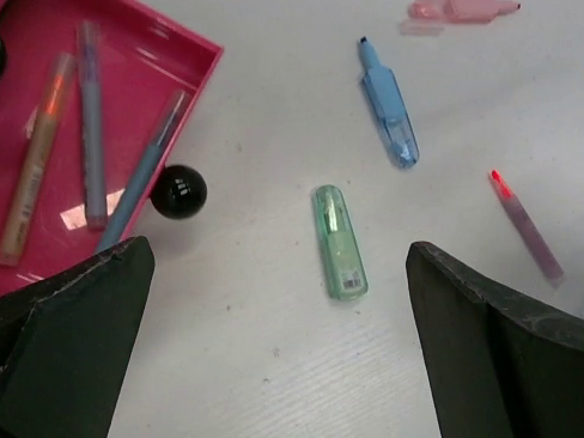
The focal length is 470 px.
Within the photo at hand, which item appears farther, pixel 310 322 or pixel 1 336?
pixel 310 322

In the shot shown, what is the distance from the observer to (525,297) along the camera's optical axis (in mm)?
98

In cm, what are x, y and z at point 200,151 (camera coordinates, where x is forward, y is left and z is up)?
(34.7, 6.8, 5.0)

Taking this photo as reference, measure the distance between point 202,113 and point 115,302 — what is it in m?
0.25

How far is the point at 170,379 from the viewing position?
1.025ft

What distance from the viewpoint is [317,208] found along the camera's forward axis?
353 millimetres

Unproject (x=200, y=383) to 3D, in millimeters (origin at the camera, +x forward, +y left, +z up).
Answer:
(316, 61, -109)

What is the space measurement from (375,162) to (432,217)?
64mm

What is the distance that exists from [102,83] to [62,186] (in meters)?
0.06

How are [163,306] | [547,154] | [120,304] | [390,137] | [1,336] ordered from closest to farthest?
[1,336], [120,304], [163,306], [390,137], [547,154]

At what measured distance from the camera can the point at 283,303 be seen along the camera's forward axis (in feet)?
1.11

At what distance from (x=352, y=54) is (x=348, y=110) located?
0.05 metres

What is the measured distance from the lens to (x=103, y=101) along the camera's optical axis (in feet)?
0.87

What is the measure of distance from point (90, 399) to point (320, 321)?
0.795 feet

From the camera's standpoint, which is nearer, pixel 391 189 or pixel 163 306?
pixel 163 306

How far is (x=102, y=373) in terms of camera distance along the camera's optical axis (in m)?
0.12

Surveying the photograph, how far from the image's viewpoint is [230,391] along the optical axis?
31.9 centimetres

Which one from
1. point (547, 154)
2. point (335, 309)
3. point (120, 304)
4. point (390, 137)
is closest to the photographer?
point (120, 304)

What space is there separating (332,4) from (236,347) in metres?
0.29

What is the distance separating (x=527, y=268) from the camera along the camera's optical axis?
388 millimetres

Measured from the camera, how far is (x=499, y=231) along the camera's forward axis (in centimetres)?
39.0

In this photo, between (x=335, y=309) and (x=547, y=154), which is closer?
(x=335, y=309)

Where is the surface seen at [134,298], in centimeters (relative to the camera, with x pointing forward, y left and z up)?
(14.1, 4.7, -2.4)
